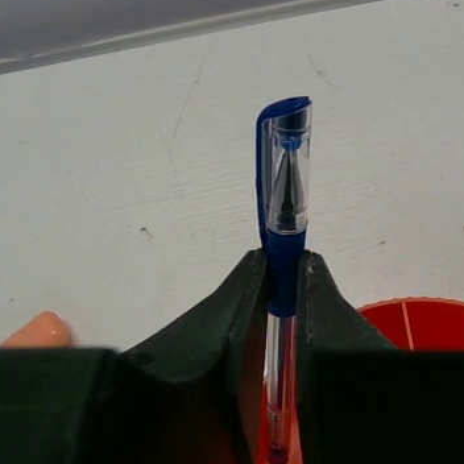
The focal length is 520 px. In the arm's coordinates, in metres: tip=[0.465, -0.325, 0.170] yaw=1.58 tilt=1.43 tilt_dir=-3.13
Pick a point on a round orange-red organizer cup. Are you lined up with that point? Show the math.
Round orange-red organizer cup: at (414, 323)
Spot straight below the gripper: (285, 264)
Gap right in the image: about 0.049 m
Gap up in the image: about 0.005 m, after correcting for the viewing angle (in raw pixels, the point is below the landing spot)
Image right, in the arm's axes = (cos(yaw), sin(yaw)) = (cos(1.58), sin(1.58)) = (-0.009, 1.000)
Image up, in the arm's axes = (-sin(yaw), cos(yaw)) = (-1.000, -0.009)
Move = gap right * image right + gap up * image up = 0.049 * (-0.009, 1.000) + 0.005 * (-1.000, -0.009) = (-0.005, 0.049) m
Target = tip + move = (0.465, -0.325) + (-0.005, 0.049) = (0.460, -0.276) m
Length of the move = sqrt((-0.005)^2 + 0.049^2) = 0.049 m
Lined up (within 0.02 m)? 0.049 >= 0.02, so no
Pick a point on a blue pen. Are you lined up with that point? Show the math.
Blue pen: at (282, 135)
Spot straight below the gripper: (285, 264)
Gap right in the image: about 0.000 m
Gap up in the image: about 0.020 m
Image right, in the arm's axes = (cos(yaw), sin(yaw)) = (cos(1.58), sin(1.58)) = (-0.009, 1.000)
Image up, in the arm's axes = (-sin(yaw), cos(yaw)) = (-1.000, -0.009)
Move = gap right * image right + gap up * image up = 0.000 * (-0.009, 1.000) + 0.020 * (-1.000, -0.009) = (-0.020, 0.000) m
Target = tip + move = (0.465, -0.325) + (-0.020, 0.000) = (0.445, -0.325) m
Length of the move = sqrt((-0.020)^2 + 0.000^2) = 0.02000 m
Lined up (within 0.02 m)? 0.02000 >= 0.02, so no
